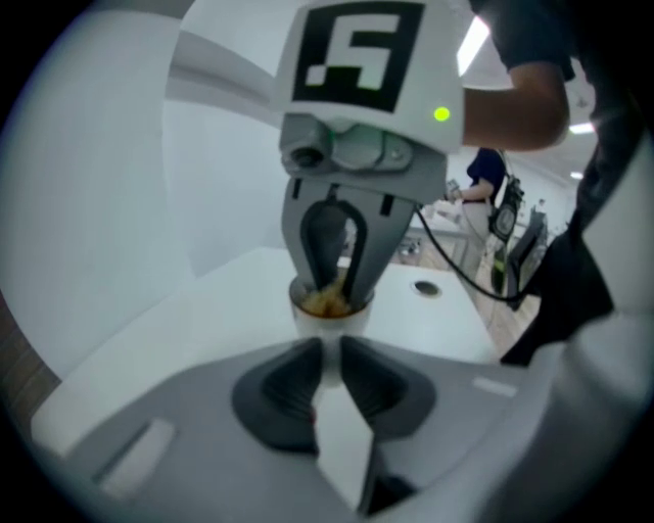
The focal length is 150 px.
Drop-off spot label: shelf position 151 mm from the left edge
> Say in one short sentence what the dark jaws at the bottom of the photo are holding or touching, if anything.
The dark jaws are closed around a white cup or a holder just below it.
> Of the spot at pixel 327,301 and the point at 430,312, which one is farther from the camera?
The point at 430,312 is the more distant one.
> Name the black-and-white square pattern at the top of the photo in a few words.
A printed fiducial marker
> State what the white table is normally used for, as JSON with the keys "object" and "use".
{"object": "white table", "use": "holding things up at a convenient height for working or eating"}
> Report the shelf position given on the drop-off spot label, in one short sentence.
The label gives a shelf position of 151 mm from the left edge.
